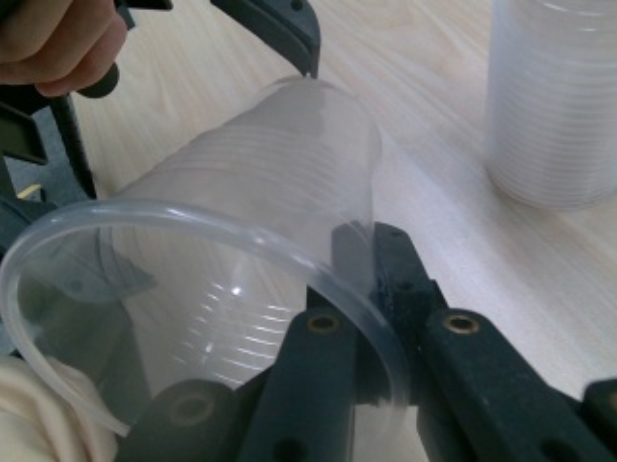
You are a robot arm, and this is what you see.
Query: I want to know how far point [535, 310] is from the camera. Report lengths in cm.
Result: 18.1
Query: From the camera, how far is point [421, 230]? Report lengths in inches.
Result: 8.5
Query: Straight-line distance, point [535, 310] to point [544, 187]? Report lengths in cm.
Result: 5.6
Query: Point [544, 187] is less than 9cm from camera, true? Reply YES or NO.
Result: NO
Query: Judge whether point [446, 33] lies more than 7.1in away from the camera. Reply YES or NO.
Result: YES
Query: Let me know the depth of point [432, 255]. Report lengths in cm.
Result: 20.9
